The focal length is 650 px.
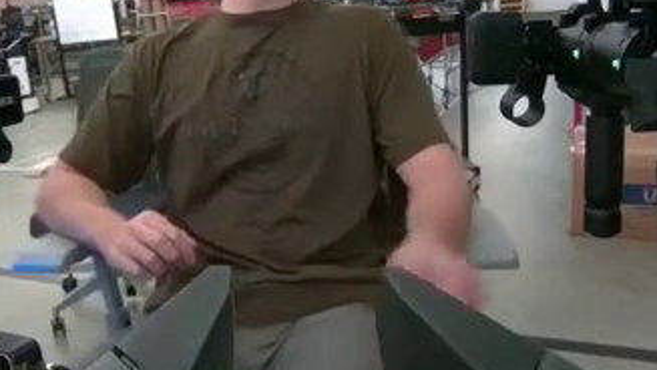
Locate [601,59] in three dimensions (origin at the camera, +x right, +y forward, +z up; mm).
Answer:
(181, 461, 84)

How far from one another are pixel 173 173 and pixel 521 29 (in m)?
0.517

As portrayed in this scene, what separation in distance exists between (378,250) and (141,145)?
0.349 m

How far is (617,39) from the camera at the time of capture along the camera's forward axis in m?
0.456

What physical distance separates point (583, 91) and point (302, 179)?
1.378 feet

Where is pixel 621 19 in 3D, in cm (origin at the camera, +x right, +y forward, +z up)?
(19.4, 46.1, 11.1)

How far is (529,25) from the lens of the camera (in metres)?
0.487

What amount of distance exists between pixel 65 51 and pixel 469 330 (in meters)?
4.669

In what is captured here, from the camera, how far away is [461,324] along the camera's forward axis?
0.279 ft

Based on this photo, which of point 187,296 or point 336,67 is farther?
point 336,67

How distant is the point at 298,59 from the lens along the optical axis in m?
0.820

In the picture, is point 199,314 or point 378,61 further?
point 378,61

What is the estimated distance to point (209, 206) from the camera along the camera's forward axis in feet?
2.784

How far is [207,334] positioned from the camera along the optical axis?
7.8 centimetres

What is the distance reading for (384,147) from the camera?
84.1 centimetres

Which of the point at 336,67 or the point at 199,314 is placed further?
the point at 336,67

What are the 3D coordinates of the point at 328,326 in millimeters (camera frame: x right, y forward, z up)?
(-3, 834, -180)

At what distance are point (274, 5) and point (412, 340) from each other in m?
0.791

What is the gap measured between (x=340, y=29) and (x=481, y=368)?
2.603 ft

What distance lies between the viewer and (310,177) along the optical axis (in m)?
0.832

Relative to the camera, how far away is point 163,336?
0.250 feet
